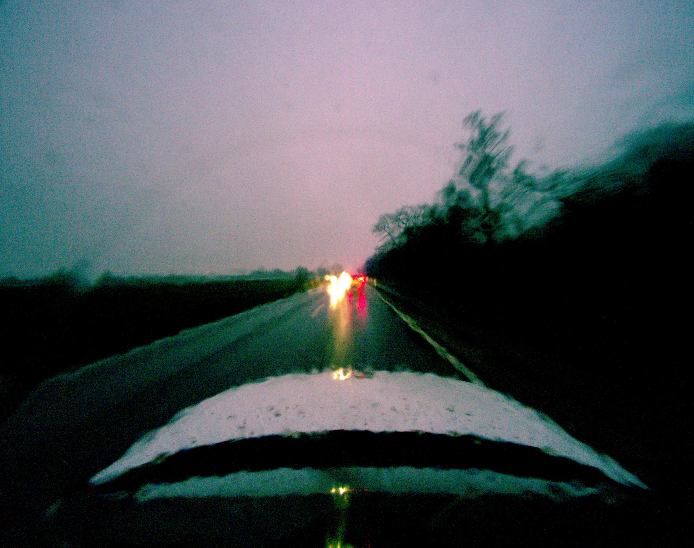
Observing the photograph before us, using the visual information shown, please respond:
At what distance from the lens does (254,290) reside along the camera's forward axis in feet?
143

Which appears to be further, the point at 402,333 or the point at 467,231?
the point at 467,231

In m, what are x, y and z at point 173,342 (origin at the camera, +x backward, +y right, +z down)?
(-7.15, -4.90, 1.89)

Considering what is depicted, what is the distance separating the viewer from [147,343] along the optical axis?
7175 millimetres

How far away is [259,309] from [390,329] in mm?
8250

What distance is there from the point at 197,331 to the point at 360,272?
16951mm

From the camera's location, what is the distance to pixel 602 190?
10318 mm

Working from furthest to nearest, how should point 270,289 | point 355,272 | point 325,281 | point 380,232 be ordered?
point 325,281 > point 270,289 > point 380,232 > point 355,272

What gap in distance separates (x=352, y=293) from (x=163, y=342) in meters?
17.9

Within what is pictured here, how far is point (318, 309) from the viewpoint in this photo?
11536 millimetres

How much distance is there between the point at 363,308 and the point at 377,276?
13.6 metres

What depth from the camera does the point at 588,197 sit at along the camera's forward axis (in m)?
10.2

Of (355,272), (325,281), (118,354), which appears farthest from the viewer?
(325,281)

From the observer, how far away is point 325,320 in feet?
27.7

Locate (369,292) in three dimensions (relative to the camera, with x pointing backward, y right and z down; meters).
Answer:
(-23.96, 1.67, 1.79)

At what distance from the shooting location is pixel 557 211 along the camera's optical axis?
1076cm

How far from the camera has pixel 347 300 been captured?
78.1ft

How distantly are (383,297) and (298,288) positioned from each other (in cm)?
2461

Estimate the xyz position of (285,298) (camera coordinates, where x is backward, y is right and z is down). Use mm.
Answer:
(-18579, -4717, 1831)

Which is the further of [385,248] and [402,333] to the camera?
[385,248]

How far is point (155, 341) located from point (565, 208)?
15109 mm

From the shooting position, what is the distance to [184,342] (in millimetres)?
6762

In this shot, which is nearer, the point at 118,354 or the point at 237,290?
the point at 118,354
